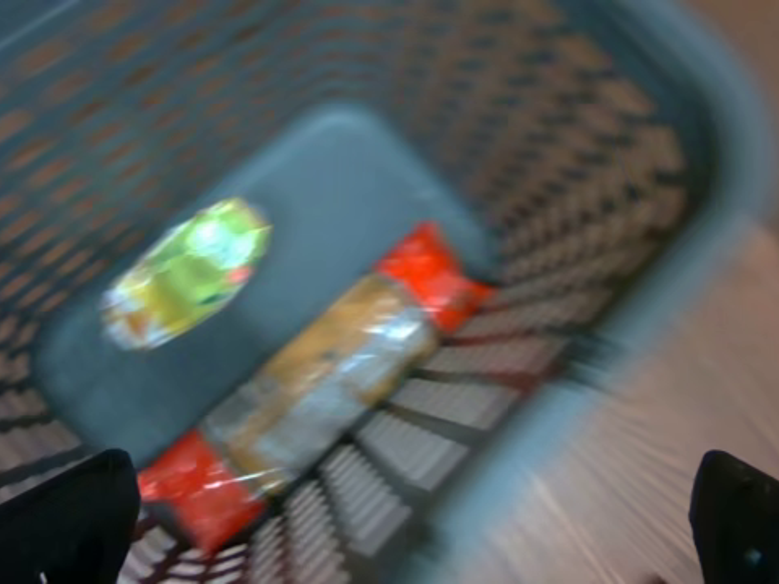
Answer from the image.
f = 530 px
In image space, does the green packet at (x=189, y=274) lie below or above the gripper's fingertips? above
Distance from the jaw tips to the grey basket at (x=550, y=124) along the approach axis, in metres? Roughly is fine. about 0.28 metres
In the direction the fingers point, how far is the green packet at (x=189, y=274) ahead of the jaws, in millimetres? about 289 millimetres
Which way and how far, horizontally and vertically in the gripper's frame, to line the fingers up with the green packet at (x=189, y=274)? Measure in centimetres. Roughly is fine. 16 centimetres left, then 9 centimetres down
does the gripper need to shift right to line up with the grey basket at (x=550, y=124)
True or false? true
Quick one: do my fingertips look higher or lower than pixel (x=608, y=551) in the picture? higher
